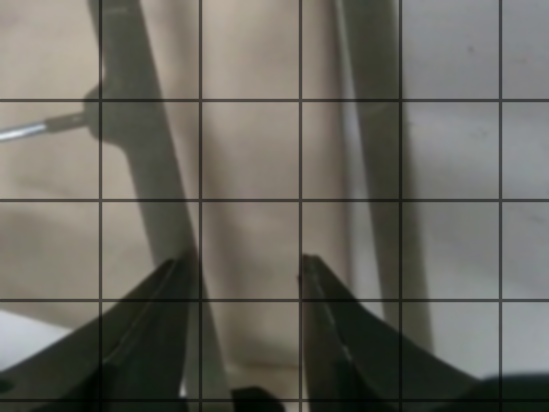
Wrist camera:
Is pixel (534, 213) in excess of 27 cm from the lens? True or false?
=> False.
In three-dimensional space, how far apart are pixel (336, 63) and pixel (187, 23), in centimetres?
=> 4.6 cm.
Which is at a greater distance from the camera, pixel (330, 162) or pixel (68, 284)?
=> Pixel (68, 284).
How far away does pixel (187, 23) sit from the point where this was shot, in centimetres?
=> 17.1 cm.
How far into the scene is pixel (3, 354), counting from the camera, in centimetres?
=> 38.0 cm.
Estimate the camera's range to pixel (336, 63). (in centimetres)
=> 15.6 cm.
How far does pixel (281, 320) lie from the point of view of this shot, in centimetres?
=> 19.4 cm.
